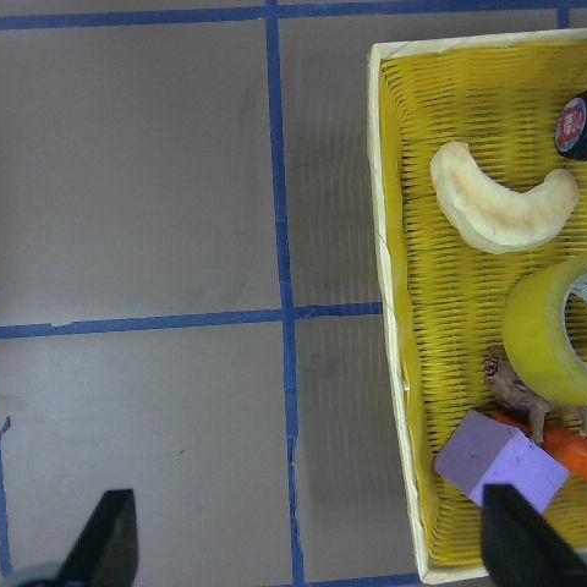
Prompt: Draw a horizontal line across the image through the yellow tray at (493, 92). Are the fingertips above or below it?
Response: below

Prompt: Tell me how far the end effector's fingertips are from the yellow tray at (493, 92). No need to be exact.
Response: 390mm

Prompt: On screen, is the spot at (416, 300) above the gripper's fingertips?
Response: yes

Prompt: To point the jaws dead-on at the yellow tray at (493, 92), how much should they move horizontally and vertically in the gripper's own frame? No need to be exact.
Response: right 164mm, up 185mm

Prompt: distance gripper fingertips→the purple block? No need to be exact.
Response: 301mm

